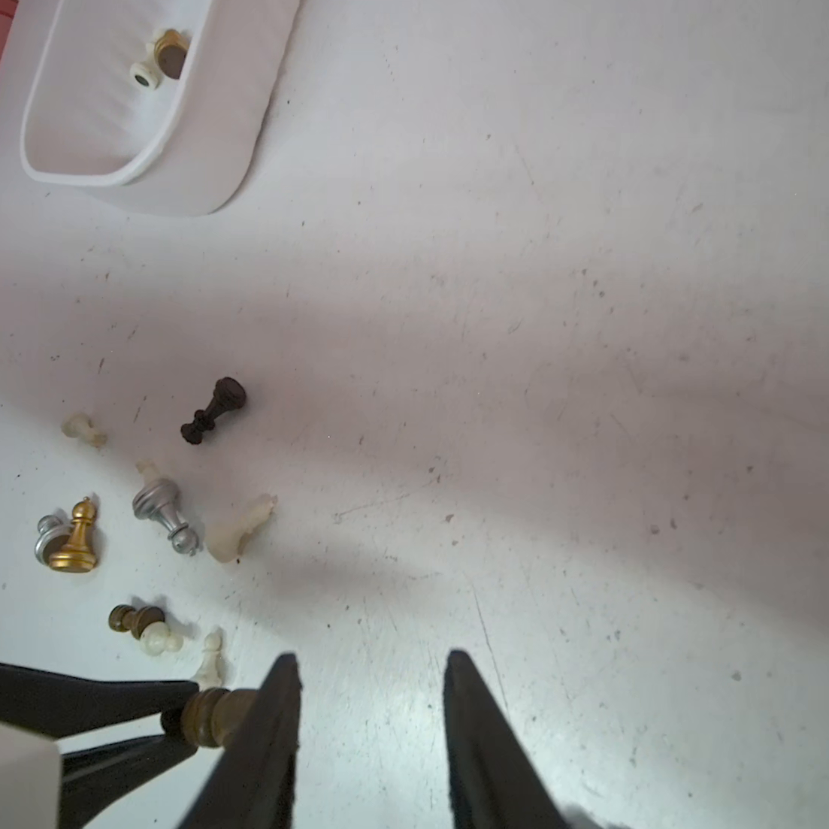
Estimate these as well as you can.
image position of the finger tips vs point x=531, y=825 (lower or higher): Higher.
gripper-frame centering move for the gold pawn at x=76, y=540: 18.6 cm left; 12.9 cm down.
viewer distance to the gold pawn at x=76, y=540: 31.2 cm.
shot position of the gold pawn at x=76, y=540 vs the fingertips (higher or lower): Higher.
